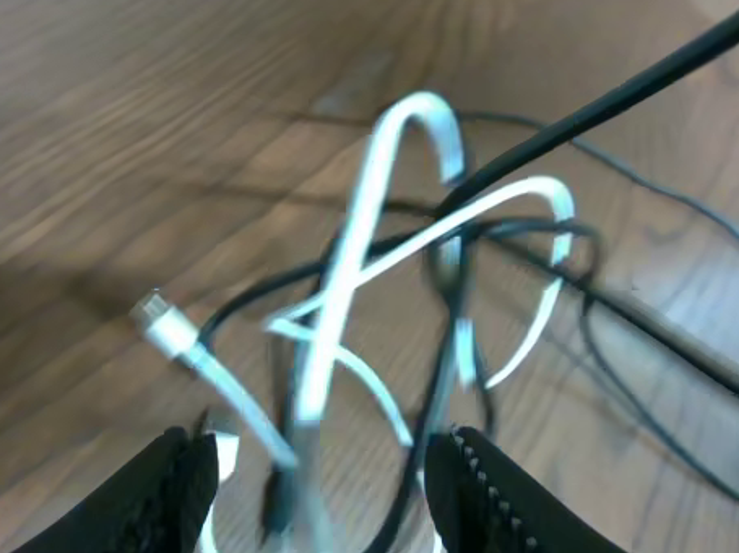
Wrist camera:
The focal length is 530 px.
The point at [60, 368] lies at roughly nineteen centimetres from the camera.
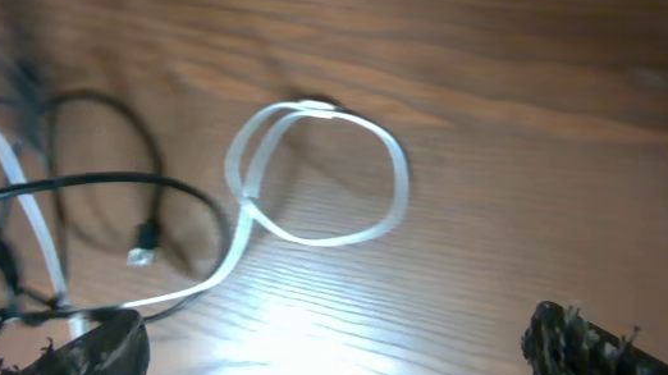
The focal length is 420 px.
The point at [576, 87] lies at roughly twenty-six centimetres from the camera.
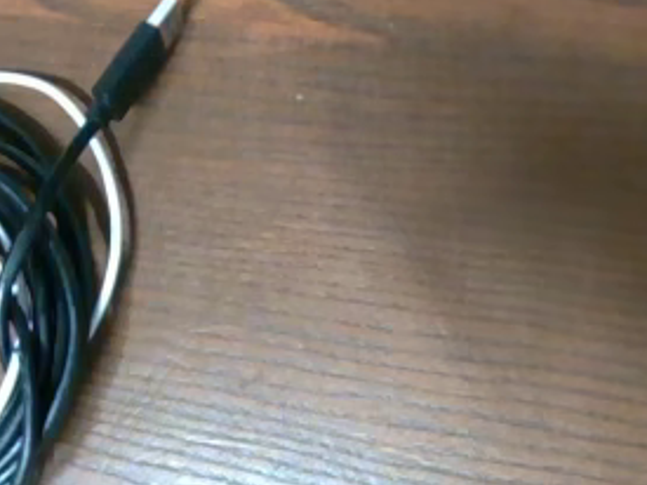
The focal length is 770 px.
The point at [514, 278] lies at roughly twenty-two centimetres from the camera.
